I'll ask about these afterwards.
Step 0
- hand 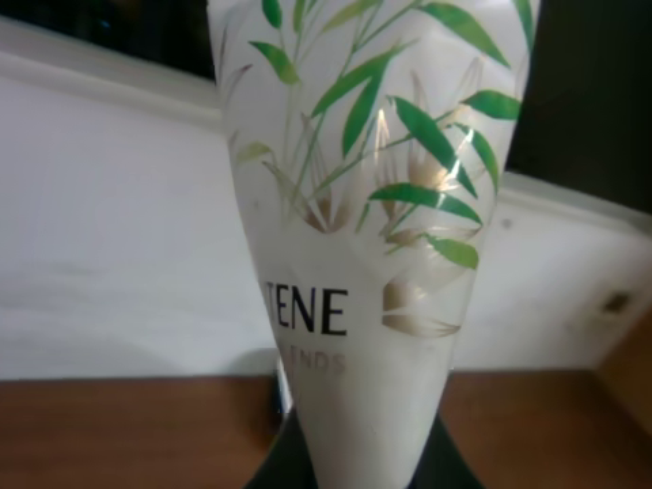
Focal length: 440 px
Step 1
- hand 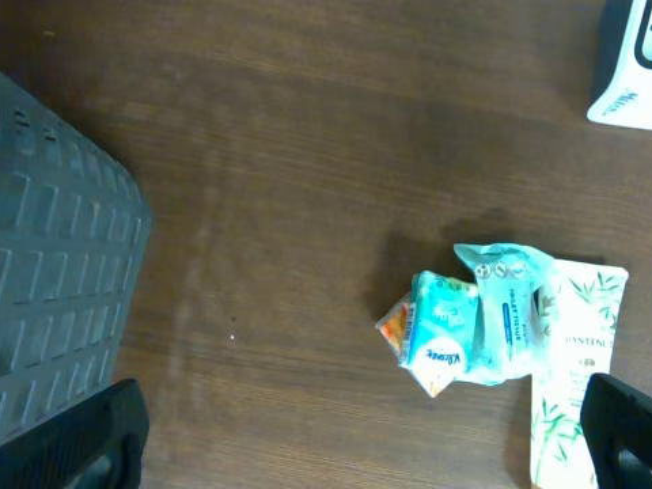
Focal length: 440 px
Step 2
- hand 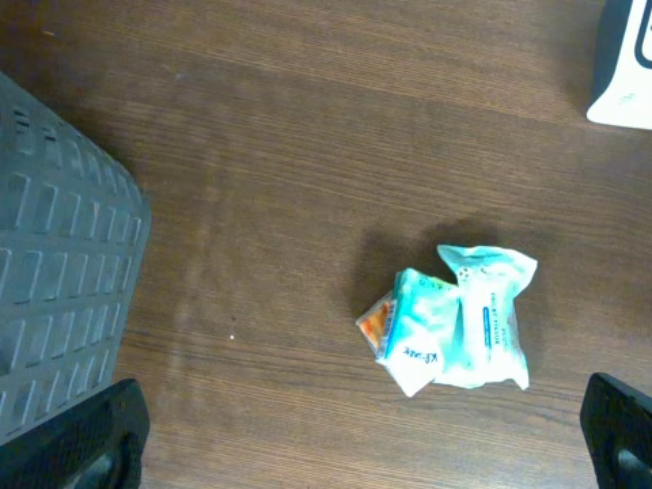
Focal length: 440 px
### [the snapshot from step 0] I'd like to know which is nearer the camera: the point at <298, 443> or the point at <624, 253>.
The point at <298, 443>

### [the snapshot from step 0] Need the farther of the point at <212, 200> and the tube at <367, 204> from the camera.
The point at <212, 200>

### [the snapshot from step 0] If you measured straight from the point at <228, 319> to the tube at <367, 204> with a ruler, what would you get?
55.9cm

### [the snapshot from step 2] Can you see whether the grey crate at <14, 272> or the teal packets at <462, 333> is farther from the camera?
The teal packets

